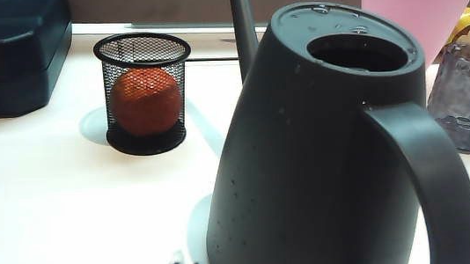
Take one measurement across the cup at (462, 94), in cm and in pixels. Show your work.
Actual span ≈ 12.1 cm
Edge pixels: (462, 42), (462, 151)
Span in pixels = 151 − 42 = 109 px
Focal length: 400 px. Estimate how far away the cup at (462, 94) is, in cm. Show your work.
Distance from the camera = focal length × actual span ÷ span in pixels = 400 × 12.1 ÷ 109 = 44.4 cm
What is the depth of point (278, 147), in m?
0.199
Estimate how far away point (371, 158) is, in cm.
18.2
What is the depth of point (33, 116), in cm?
44.6
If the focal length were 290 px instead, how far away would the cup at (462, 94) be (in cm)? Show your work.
Distance from the camera = focal length × actual span ÷ span in pixels = 290 × 12.1 ÷ 109 = 32.2 cm
